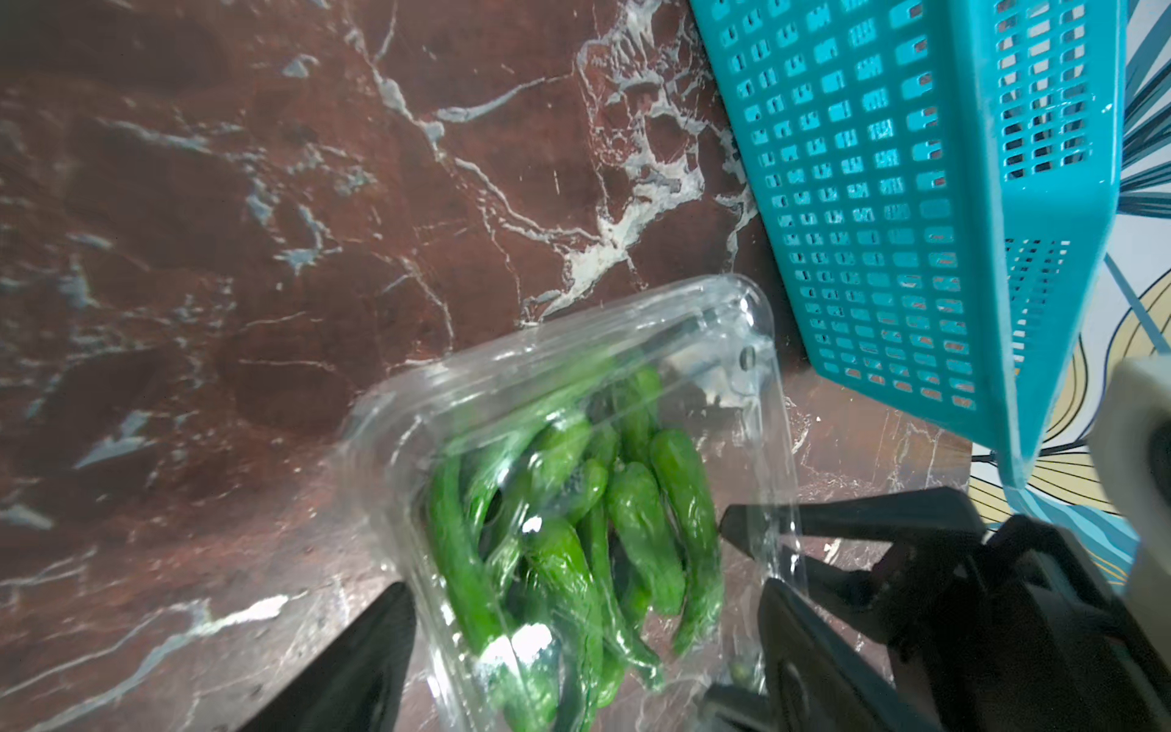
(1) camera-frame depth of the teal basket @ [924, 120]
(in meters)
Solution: approx. 0.141 meters
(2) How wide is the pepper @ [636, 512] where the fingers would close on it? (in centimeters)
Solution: approx. 1.9 centimeters
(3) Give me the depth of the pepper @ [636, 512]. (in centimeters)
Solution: approx. 14.4 centimeters
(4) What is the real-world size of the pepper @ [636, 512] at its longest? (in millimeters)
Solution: approx. 52 millimeters
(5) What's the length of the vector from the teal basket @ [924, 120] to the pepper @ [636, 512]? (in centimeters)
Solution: approx. 16.1 centimeters
